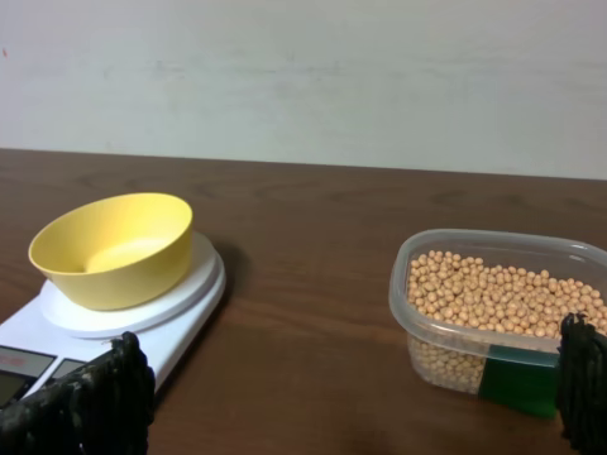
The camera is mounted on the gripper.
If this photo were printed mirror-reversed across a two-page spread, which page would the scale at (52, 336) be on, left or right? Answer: right
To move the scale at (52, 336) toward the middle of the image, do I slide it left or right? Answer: right
